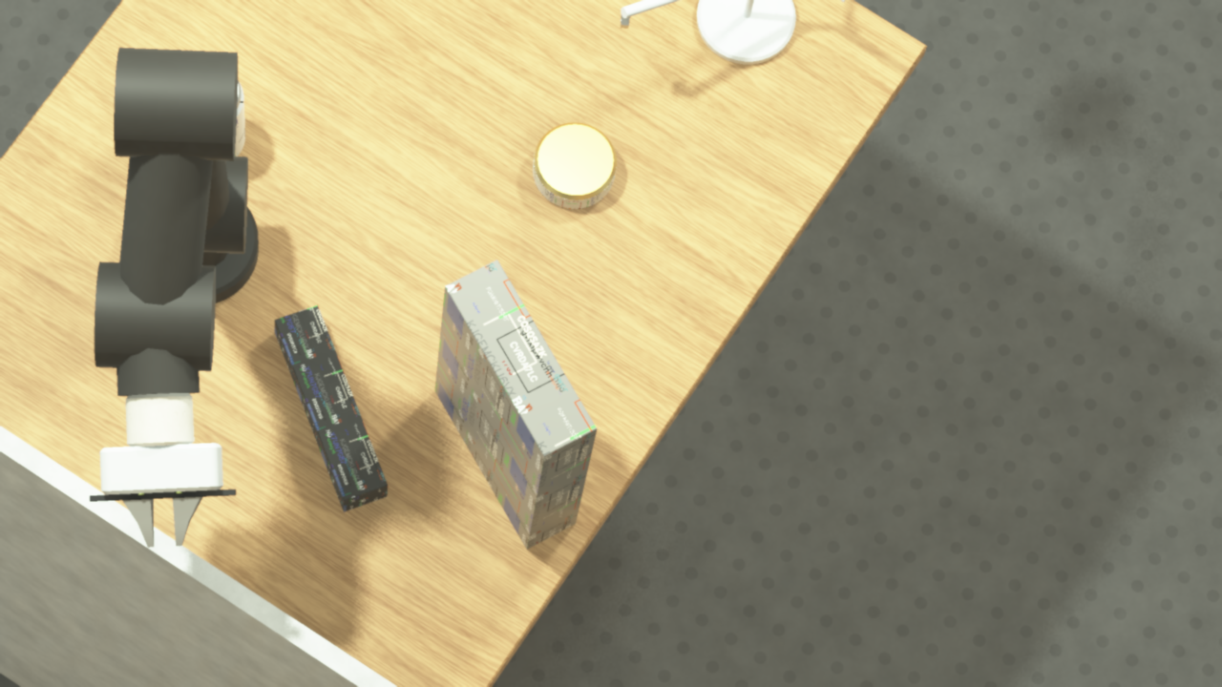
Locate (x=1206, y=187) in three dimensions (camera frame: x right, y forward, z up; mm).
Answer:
(761, 5196, 200)

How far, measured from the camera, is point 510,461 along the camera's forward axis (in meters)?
3.908

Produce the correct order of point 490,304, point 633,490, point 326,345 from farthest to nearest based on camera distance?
point 633,490, point 326,345, point 490,304

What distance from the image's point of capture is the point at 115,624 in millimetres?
4225

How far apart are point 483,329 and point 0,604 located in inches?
38.01

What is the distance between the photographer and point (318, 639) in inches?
150.10

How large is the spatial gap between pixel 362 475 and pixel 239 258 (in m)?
0.262

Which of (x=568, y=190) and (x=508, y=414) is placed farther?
(x=568, y=190)

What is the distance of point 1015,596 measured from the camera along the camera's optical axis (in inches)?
197.00

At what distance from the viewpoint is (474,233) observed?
13.624ft

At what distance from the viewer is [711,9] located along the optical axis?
4236 millimetres

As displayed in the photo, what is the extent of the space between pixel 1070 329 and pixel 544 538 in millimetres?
1271

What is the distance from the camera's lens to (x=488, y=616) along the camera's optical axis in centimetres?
402.4

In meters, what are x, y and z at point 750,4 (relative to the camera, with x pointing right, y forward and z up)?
(0.145, 4.200, 0.351)

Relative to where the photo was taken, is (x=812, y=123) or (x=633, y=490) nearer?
(x=812, y=123)

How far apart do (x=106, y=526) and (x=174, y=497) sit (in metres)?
0.231

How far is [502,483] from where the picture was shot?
399.7cm
